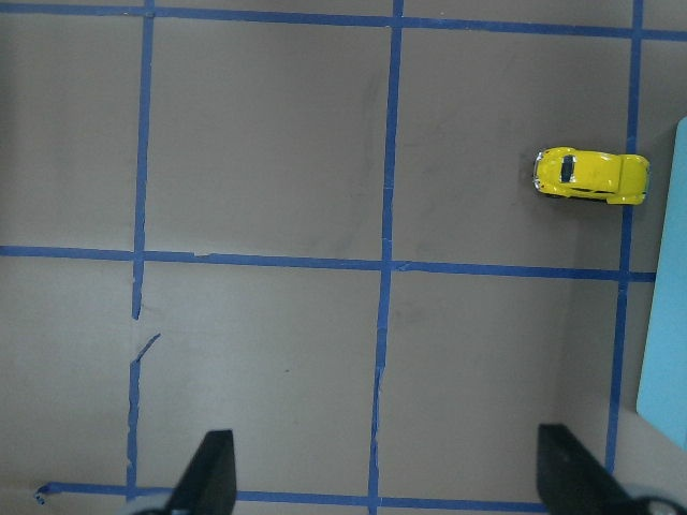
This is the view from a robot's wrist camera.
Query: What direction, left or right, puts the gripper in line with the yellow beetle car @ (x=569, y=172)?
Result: right
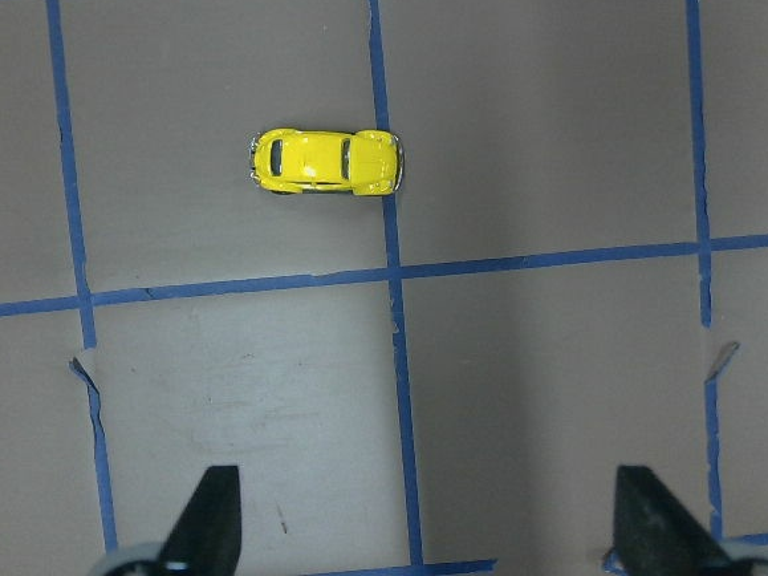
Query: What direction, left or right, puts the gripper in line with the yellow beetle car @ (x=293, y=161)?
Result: left
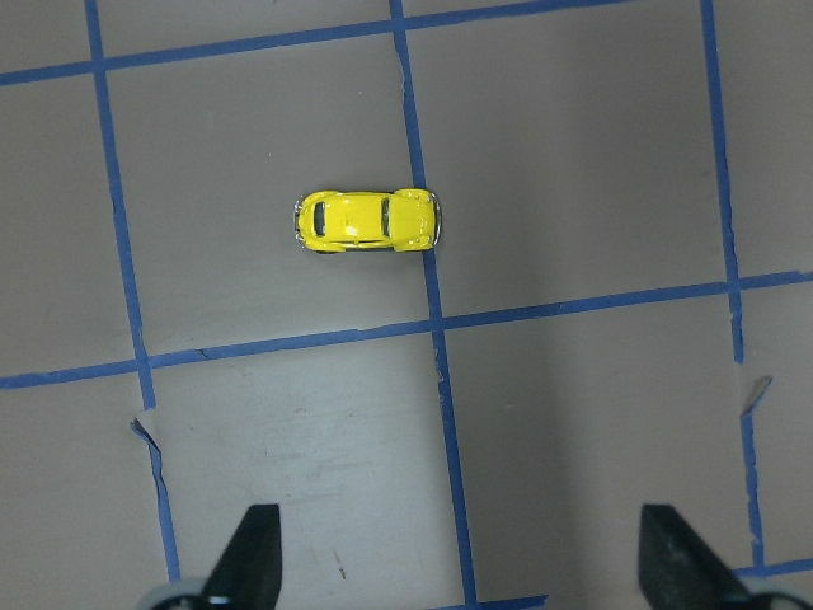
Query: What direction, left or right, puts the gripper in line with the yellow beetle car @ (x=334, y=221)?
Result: left
